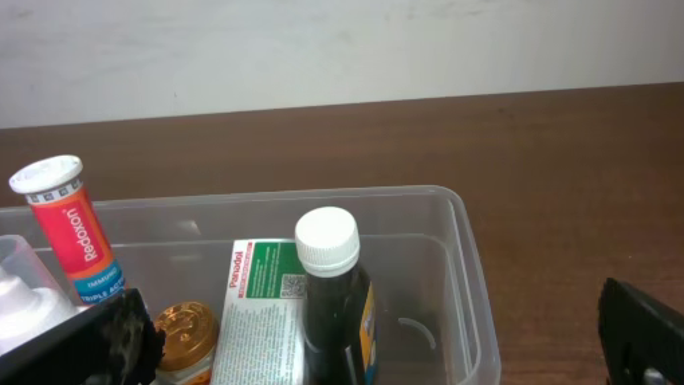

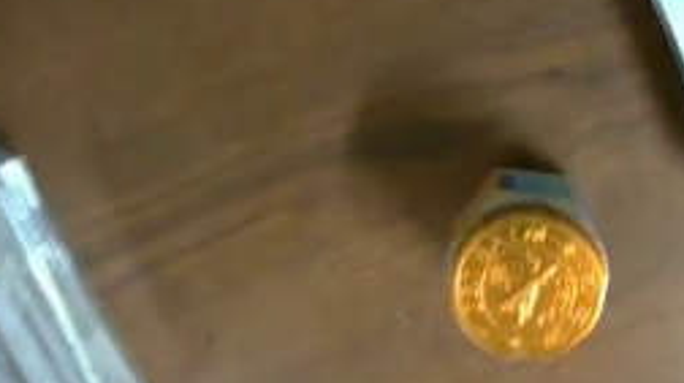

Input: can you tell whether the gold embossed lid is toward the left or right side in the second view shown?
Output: Right.
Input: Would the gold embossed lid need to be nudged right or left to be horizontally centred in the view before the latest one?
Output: Right.
